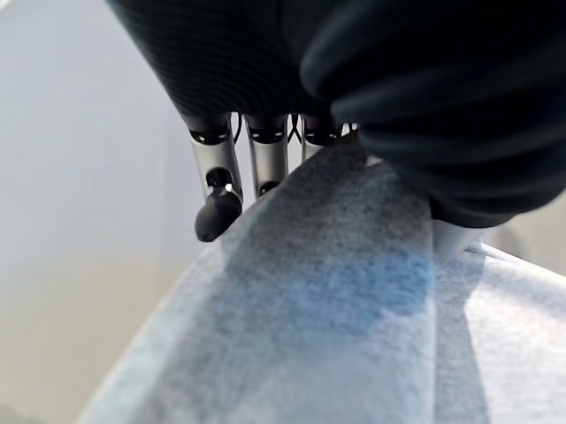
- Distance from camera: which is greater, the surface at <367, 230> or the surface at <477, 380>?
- The surface at <477, 380>
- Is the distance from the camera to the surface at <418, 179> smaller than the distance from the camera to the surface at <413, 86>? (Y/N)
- N
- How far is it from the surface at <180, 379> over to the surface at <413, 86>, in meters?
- About 0.088 metres
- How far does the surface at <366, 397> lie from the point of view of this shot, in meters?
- About 0.068 metres
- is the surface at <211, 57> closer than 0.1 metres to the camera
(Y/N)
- Y
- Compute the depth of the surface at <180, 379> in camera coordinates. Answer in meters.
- About 0.073 metres
